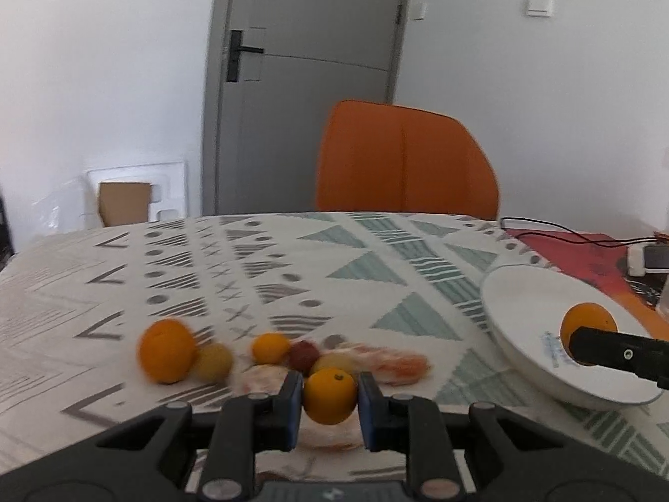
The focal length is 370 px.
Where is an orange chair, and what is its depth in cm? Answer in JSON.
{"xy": [406, 157], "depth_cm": 80.8}
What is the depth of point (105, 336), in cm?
24.4
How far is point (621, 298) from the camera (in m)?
0.443
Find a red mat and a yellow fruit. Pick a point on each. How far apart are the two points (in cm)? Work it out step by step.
Red mat: pixel (571, 254), depth: about 55.8 cm
Yellow fruit: pixel (212, 364), depth: about 22.1 cm
Gap in the image plane: about 51.0 cm
Depth gap = 55.8 - 22.1 = 33.7 cm
Straight-line distance = sqrt(gap in the image plane^2 + depth gap^2) = sqrt(51.0^2 + 33.7^2) = 61.1 cm
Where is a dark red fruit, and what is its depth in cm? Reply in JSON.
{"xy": [304, 354], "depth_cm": 24.4}
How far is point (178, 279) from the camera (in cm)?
32.5
